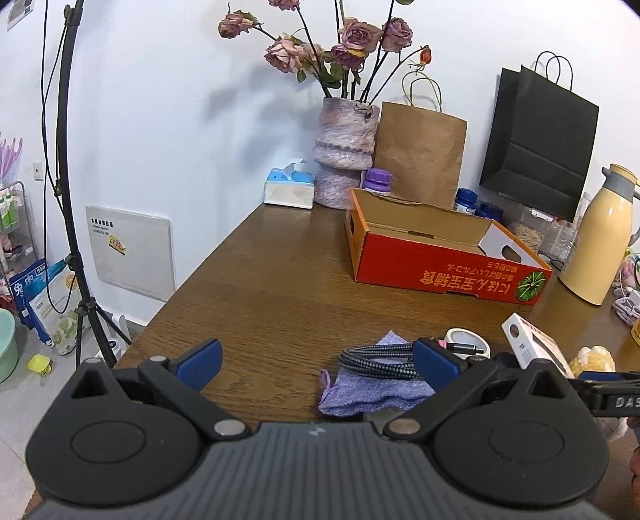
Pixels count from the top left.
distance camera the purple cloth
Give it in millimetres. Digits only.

183

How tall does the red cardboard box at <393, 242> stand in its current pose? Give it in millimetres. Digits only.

72

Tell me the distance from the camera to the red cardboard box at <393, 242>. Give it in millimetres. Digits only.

351

